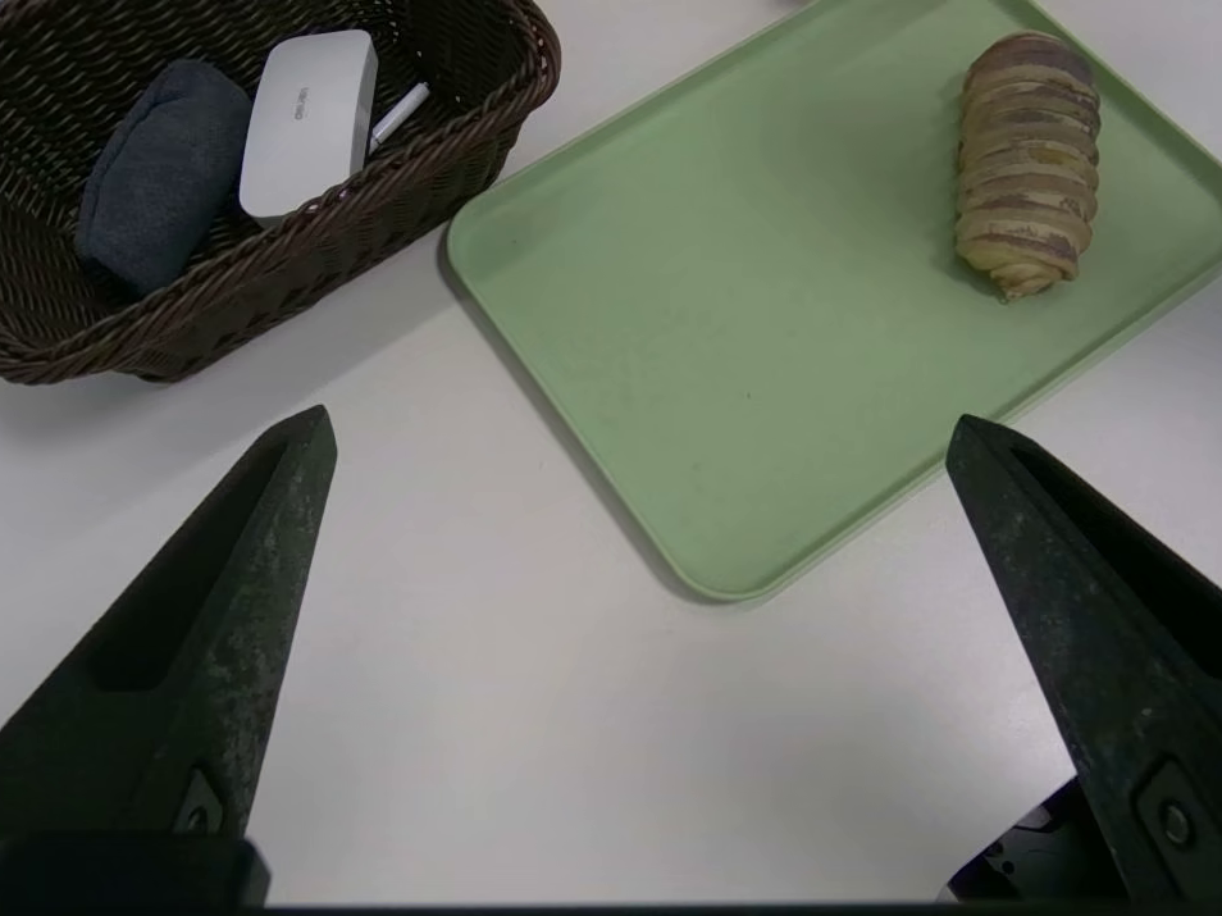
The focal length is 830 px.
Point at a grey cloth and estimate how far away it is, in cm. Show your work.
Position in the image: (164, 174)
Endpoints: (106, 275), (222, 75)
Apparent span = √((222 − 106)² + (275 − 75)²) = 231 px
Actual span ≈ 12.5 cm
Distance from the camera = focal length × actual span ÷ apparent span = 830 × 12.5 ÷ 231 = 44.9 cm
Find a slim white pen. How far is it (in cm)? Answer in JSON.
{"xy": [415, 98], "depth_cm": 47.9}
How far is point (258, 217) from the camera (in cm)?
42.4
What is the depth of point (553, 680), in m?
0.390
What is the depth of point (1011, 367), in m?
0.426
